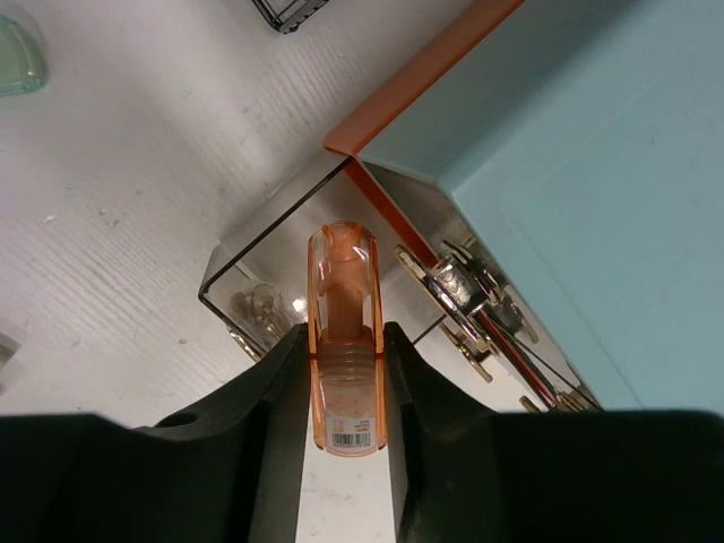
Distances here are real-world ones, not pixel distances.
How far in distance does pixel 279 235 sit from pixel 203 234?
3.7 centimetres

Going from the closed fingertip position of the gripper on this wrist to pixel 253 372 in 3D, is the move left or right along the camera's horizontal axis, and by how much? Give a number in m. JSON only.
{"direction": "left", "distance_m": 0.020}

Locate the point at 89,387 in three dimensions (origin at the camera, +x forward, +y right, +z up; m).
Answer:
(0.229, -0.142, -0.058)

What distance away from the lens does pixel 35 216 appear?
0.652ft

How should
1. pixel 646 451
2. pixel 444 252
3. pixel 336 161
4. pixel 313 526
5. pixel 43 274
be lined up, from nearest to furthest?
1. pixel 646 451
2. pixel 444 252
3. pixel 336 161
4. pixel 43 274
5. pixel 313 526

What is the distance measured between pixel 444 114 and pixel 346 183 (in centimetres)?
12.0

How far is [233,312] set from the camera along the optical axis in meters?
0.172

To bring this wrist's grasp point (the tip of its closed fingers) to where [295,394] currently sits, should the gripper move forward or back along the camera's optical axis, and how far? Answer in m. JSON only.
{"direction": "back", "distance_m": 0.046}

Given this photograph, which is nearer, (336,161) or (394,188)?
(394,188)

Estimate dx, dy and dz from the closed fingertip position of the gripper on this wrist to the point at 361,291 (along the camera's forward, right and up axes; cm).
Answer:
(-1.5, 0.4, 1.4)

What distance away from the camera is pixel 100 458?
0.035 m

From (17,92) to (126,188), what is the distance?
0.052 meters

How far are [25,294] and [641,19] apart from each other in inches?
9.94

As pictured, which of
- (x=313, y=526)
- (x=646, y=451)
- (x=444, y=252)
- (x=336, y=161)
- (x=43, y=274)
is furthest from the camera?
(x=313, y=526)

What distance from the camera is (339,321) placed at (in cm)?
13.5

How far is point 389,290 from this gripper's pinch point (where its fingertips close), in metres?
0.107

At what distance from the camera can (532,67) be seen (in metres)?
0.094

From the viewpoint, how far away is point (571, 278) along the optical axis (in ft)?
0.328

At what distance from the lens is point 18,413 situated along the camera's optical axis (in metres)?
0.224

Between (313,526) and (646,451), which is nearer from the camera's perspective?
(646,451)

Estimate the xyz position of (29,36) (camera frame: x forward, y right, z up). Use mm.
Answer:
(177, -134, 95)

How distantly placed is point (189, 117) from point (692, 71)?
186mm

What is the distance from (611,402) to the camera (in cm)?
11.5

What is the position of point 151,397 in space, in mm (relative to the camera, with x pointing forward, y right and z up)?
(239, -115, -66)

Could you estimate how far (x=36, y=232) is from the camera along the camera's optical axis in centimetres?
20.1

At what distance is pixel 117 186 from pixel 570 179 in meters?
0.192

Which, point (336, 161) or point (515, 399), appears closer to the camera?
point (336, 161)
